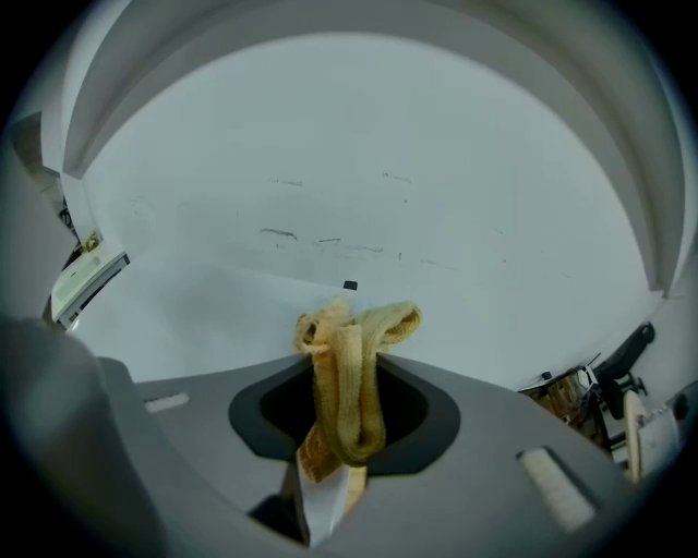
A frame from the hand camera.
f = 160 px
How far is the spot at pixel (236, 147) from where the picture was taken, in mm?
215 mm
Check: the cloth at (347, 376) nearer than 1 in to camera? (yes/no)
No
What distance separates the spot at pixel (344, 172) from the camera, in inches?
9.0 in
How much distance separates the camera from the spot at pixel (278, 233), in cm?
30.5 cm
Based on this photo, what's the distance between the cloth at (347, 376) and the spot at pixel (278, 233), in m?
0.293 m
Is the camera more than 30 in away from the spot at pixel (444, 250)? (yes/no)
No
